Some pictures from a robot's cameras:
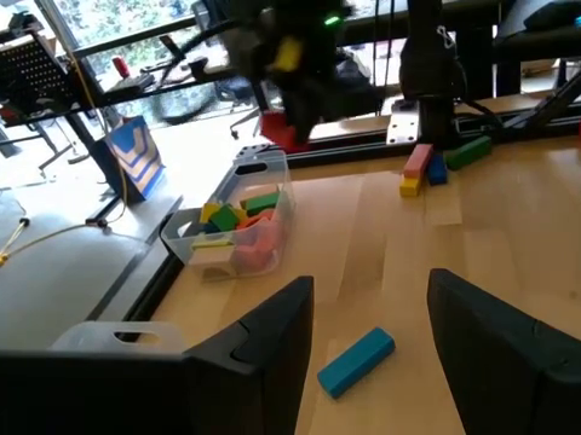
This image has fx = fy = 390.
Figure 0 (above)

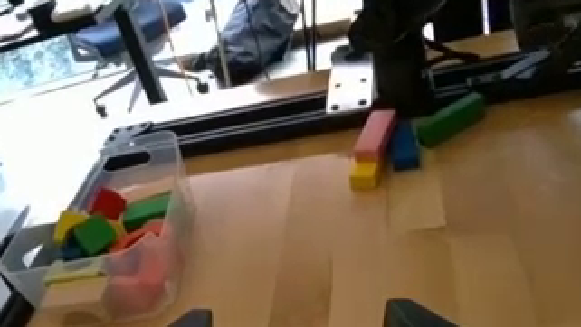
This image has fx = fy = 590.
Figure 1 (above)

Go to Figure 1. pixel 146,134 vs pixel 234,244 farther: Pixel 146,134.
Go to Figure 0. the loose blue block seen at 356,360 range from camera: 352 millimeters.
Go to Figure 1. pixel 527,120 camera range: 601 millimeters.
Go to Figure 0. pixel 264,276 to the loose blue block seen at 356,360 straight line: 189 millimeters.
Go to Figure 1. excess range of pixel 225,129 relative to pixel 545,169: 195 millimeters.
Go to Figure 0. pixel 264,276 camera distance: 507 millimeters.
